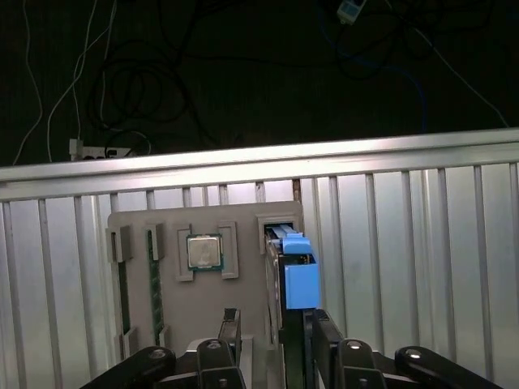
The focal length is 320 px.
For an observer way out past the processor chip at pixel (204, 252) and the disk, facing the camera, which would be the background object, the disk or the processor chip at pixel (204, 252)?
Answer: The disk
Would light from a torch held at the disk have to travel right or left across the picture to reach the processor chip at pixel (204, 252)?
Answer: Left
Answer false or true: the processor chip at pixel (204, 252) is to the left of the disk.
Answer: True
